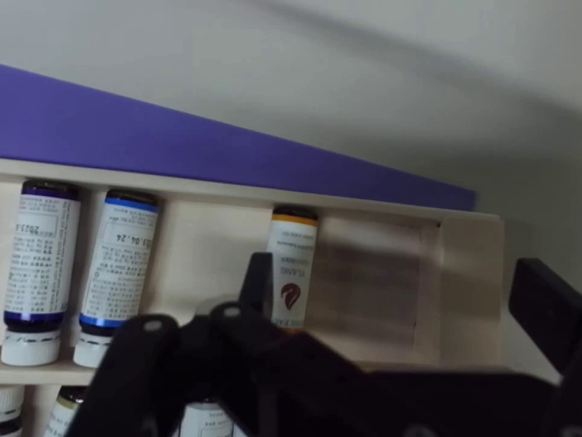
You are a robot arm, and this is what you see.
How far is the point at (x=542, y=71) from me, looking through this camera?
279mm
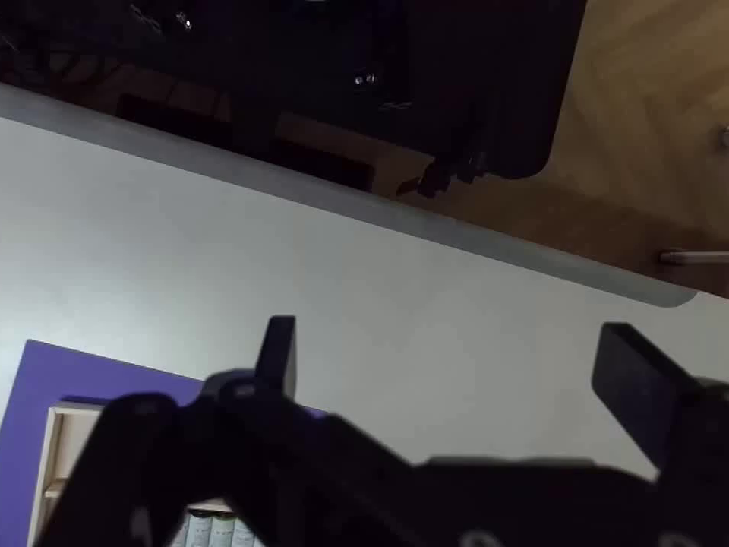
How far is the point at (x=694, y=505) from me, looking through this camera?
78mm
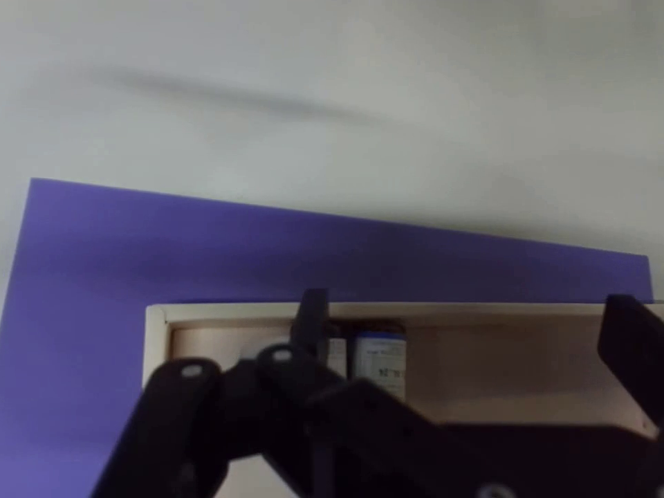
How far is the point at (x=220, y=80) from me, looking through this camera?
249mm
